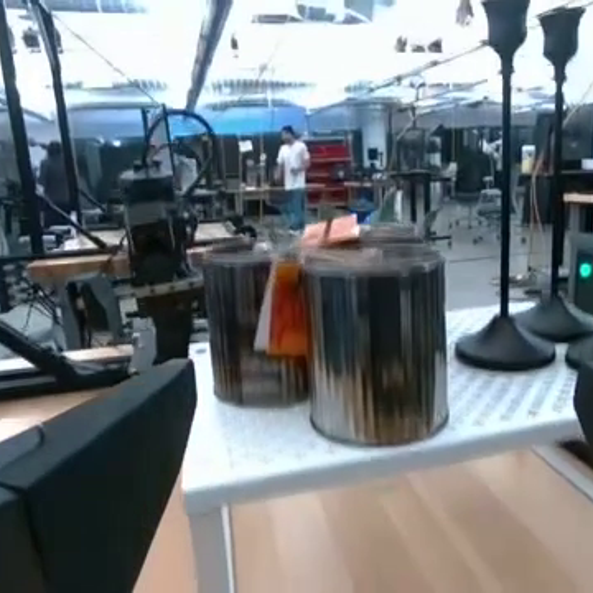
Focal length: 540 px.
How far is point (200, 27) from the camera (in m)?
4.067
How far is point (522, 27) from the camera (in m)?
0.345
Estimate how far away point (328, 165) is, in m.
4.617
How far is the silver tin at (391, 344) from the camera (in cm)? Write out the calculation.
True size ≈ 6.7 cm
Edges: (311, 346), (445, 343)
Size in the image = √((445 - 311)² + (346 - 343)²) = 134 px
Depth = focal length · true size / size in the image = 540 · 6.7 / 134 = 27.0 cm
